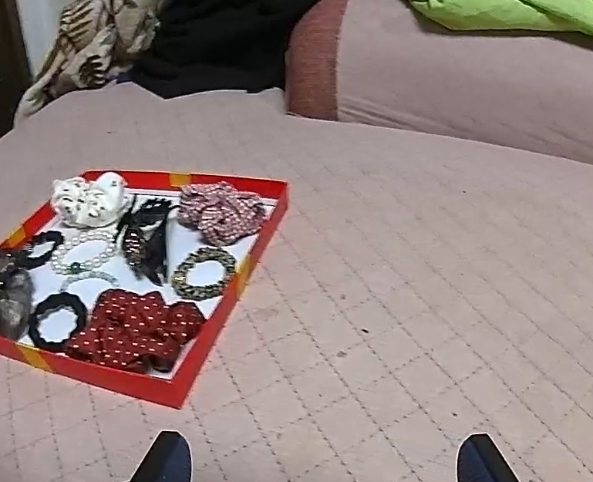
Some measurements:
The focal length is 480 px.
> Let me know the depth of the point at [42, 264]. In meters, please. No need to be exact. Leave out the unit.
0.43
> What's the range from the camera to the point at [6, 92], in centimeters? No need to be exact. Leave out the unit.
111
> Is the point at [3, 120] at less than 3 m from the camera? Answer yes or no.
Yes
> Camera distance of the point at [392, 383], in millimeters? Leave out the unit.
306
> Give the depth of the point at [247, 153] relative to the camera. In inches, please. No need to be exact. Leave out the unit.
24
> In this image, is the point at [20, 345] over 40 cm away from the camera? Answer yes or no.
No
